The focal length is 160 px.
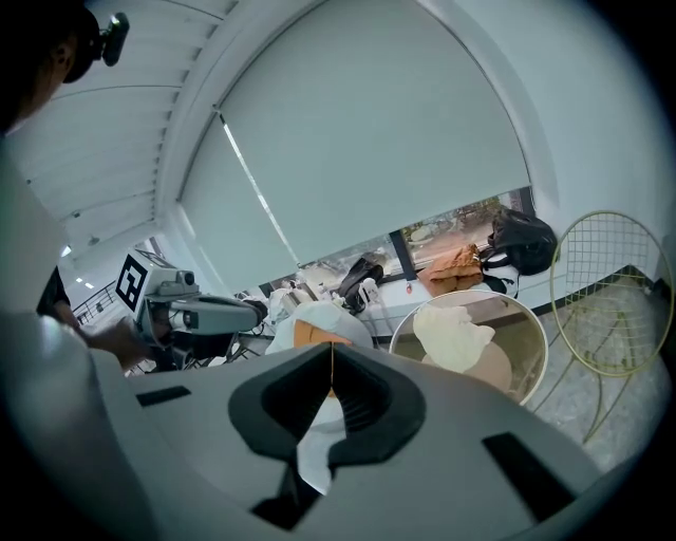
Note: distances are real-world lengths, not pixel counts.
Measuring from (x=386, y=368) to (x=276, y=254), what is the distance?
5.051 feet

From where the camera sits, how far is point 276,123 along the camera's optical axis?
2.918 feet

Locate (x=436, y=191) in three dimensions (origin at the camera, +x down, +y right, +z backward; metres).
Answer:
(-0.420, 0.566, -0.756)

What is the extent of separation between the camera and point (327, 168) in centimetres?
93.6

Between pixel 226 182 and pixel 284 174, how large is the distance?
78.3 cm

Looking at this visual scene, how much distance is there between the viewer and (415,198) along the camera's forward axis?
82.1cm

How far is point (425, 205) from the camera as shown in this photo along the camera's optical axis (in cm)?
81.5

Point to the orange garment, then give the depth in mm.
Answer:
(317, 332), 1053 mm

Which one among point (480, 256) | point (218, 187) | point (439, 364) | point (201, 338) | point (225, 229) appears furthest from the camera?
point (225, 229)

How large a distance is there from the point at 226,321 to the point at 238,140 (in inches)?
64.85

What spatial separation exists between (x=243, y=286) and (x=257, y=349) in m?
0.92

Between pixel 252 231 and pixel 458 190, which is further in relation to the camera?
pixel 252 231

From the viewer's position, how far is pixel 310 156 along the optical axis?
0.94 metres

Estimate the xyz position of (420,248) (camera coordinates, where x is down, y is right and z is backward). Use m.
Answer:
(-0.167, 0.779, -1.344)

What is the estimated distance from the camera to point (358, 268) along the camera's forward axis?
4.184 feet

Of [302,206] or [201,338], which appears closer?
[201,338]

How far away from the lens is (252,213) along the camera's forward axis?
136.8 cm

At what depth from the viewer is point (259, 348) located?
2018mm
